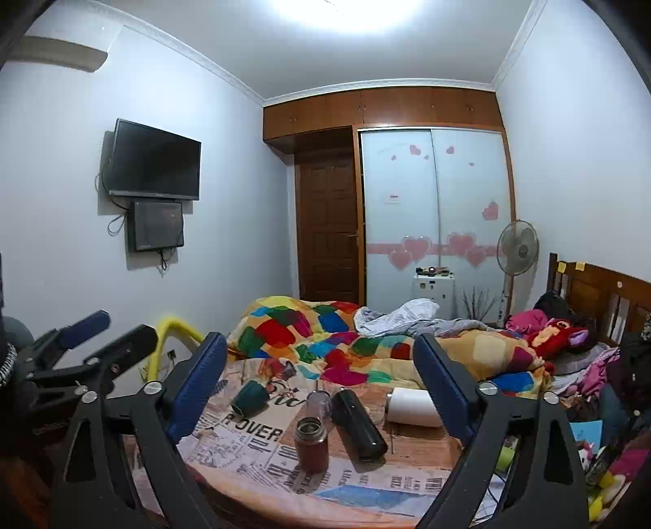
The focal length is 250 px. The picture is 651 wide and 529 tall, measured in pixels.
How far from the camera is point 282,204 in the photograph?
10.052ft

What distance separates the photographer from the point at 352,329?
4.241 ft

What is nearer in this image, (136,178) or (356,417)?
(356,417)

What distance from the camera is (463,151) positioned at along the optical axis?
1910 mm

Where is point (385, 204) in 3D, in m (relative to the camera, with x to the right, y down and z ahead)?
(0.644, -0.616, 2.275)

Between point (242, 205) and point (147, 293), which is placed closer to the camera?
point (147, 293)

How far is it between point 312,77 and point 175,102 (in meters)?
1.36

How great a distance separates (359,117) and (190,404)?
2.63 meters

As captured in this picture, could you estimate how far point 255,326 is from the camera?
1.09m

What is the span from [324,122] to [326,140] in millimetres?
367

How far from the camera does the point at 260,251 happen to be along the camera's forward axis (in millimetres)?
2587

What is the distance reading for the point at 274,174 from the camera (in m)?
2.84

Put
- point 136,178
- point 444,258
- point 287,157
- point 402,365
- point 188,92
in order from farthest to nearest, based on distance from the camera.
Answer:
1. point 287,157
2. point 444,258
3. point 188,92
4. point 136,178
5. point 402,365

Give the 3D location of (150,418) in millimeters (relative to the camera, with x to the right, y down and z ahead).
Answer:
(-59, 53, 62)

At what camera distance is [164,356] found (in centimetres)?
136.2

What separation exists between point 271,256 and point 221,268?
90.6 cm

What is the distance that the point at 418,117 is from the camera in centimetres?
196.2
